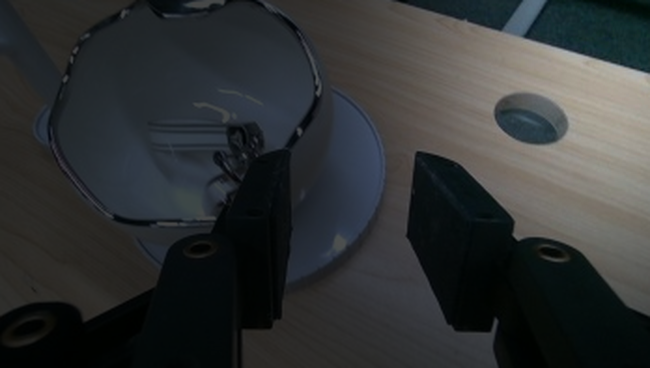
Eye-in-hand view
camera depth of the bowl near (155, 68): 234 mm
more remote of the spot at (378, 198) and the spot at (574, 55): the spot at (574, 55)
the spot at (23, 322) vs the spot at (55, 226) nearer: the spot at (23, 322)
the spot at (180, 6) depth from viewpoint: 183 mm
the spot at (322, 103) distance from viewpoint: 183 mm
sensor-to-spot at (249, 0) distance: 190 mm
